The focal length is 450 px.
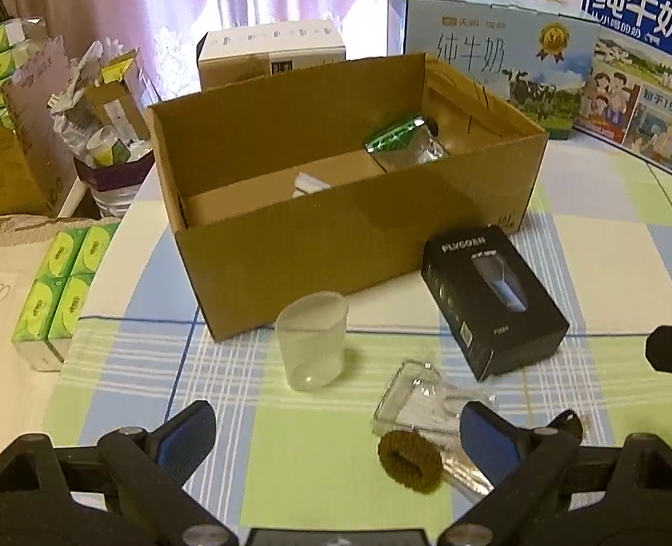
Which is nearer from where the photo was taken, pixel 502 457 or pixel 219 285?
pixel 502 457

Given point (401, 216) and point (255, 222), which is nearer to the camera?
point (255, 222)

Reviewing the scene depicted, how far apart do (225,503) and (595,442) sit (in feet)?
0.939

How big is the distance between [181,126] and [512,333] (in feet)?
1.219

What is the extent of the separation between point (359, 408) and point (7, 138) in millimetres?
1011

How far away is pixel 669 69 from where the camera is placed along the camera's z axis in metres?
0.468

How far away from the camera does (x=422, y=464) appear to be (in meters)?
0.278

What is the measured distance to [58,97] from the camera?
0.879 meters

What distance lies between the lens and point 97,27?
4.083 feet

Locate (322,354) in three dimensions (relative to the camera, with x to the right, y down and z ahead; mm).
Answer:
(-10, 58, 320)

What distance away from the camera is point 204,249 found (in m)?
0.295

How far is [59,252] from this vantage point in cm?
71.7

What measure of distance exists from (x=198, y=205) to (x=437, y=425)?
0.353m

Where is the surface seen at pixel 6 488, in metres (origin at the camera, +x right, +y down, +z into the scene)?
(-0.068, 0.042, 0.066)

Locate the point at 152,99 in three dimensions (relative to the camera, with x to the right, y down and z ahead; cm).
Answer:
(-47.0, -45.3, 103.3)

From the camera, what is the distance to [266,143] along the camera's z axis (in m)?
0.498

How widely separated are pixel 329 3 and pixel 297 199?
1289 mm

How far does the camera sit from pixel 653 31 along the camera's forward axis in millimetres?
448

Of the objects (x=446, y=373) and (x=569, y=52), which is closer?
(x=446, y=373)

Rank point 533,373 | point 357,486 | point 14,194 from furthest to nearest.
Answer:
point 14,194, point 533,373, point 357,486

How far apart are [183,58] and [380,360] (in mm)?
1412

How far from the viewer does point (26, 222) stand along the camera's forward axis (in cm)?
92.8

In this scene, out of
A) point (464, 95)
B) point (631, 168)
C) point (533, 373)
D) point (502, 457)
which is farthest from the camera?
point (631, 168)
